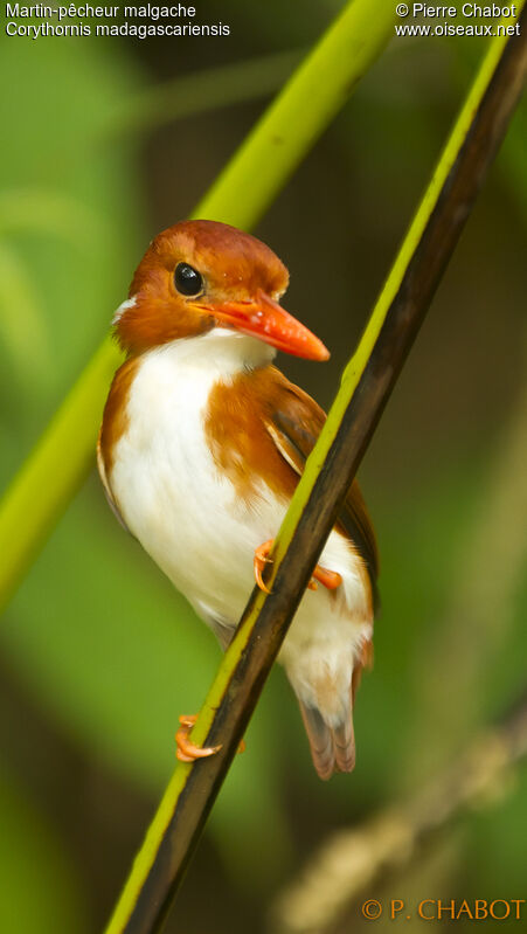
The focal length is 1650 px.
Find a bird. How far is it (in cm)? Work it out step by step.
Pixel: (233, 463)
Edge pixels: (163, 234), (326, 776)
Size in the image = √((326 − 163)² + (776 − 234)²) = 566 px
Physical size ≈ 10.4 cm
Distance from the camera = focal length × physical size ÷ size in the image = 1650 × 10.4 ÷ 566 = 30.3 cm
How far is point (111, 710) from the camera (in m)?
0.345
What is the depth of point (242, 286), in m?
0.274
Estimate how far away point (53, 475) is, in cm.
27.8
